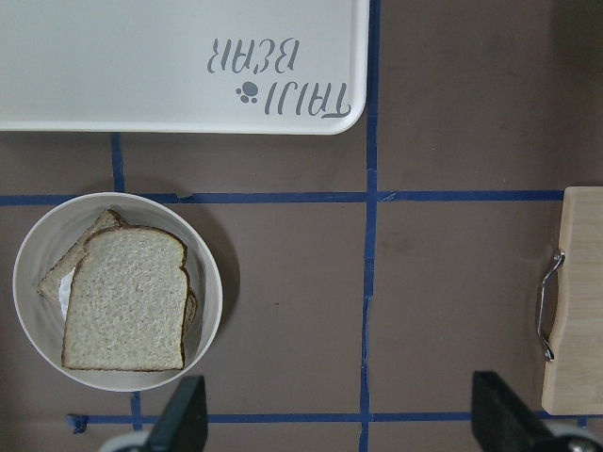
Input: how far away is the bread at x=124, y=322 from the camera in this shot
(in centimeters)
Output: 40.0
Input: Edge to edge, how wide is the bread at x=124, y=322 (centimeters)?
Output: 10.0
